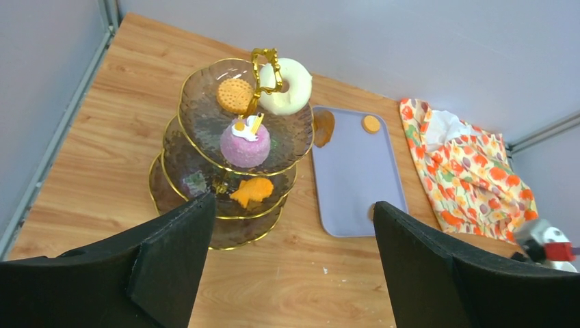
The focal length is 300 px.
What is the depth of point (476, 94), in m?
0.784
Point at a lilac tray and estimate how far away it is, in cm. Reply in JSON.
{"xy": [357, 178], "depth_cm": 66.4}
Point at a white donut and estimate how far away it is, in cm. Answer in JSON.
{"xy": [280, 102], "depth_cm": 35.1}
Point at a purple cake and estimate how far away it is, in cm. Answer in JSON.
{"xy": [244, 152], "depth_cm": 31.1}
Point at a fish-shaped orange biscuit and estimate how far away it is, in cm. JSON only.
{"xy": [256, 188], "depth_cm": 42.7}
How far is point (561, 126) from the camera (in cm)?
85.0
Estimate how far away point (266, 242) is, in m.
0.534
